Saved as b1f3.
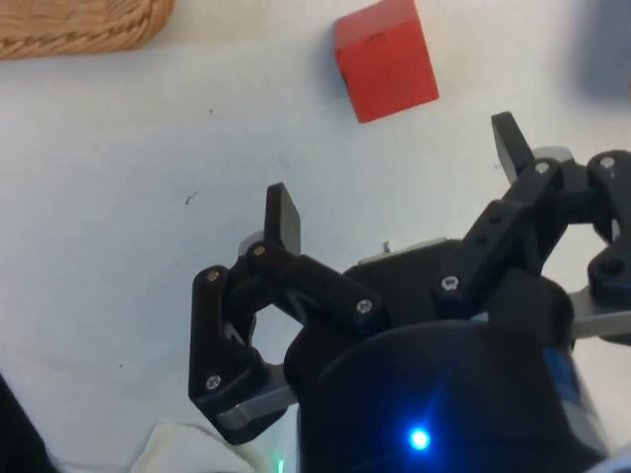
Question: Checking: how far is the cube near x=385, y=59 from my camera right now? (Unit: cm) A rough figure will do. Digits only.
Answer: 33

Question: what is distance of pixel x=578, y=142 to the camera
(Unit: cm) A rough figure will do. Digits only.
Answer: 41

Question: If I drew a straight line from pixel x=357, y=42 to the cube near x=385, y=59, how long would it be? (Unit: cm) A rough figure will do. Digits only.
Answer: 2

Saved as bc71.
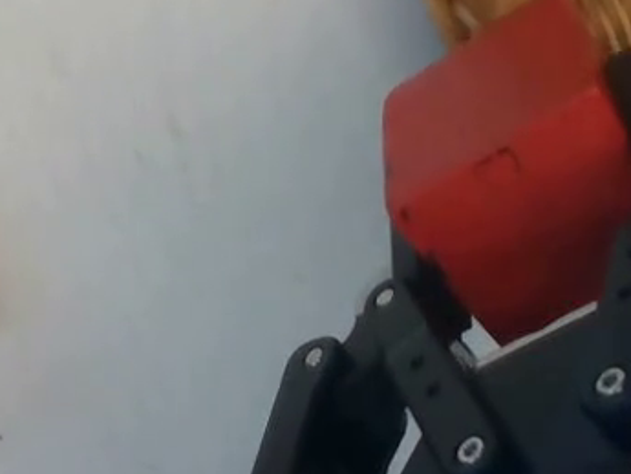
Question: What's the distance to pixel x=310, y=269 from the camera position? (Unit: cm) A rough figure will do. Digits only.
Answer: 43

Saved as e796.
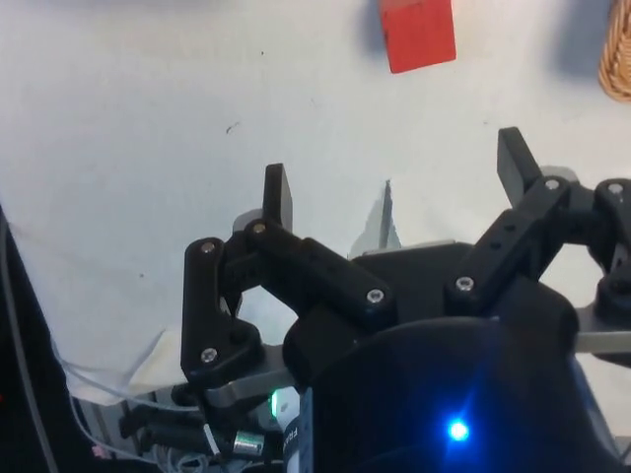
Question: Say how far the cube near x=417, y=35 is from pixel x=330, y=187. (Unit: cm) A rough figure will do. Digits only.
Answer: 18

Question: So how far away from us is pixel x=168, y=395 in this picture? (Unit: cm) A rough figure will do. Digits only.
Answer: 80

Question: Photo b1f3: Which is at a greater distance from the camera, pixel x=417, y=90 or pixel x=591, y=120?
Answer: pixel x=591, y=120

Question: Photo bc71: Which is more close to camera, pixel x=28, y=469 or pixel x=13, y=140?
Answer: pixel x=13, y=140

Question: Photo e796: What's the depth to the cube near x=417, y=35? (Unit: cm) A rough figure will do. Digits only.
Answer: 43

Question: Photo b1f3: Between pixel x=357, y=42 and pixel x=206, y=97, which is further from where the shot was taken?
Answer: pixel x=206, y=97

